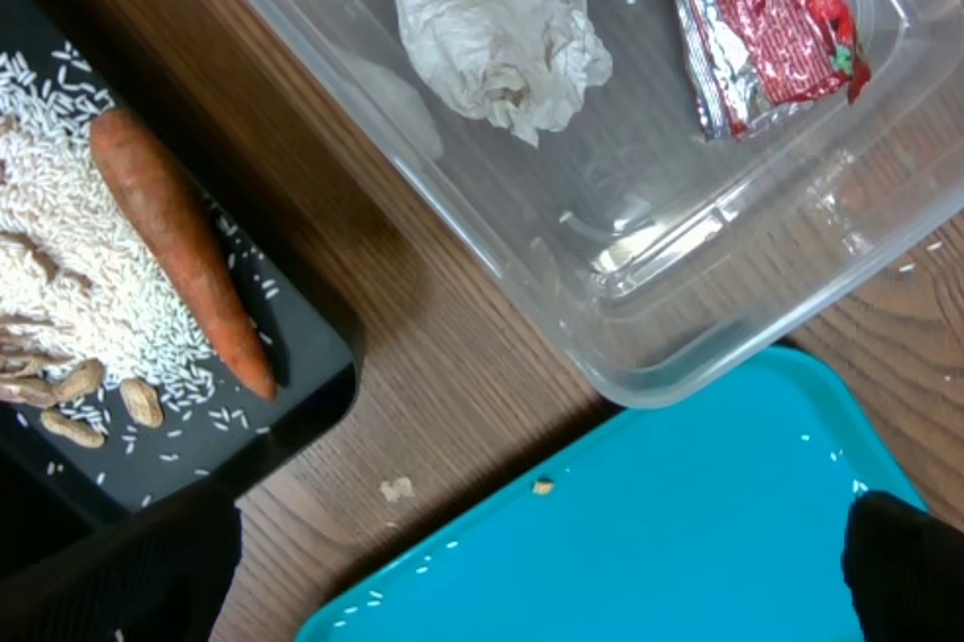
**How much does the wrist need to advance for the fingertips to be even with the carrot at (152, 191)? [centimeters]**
Approx. 15.5 cm.

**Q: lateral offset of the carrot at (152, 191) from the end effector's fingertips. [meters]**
About 0.145 m left.

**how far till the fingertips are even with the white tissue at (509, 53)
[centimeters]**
Approx. 15.2 cm.

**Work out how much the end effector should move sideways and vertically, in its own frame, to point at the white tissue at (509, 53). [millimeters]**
You'd move 11 mm left and 50 mm up.

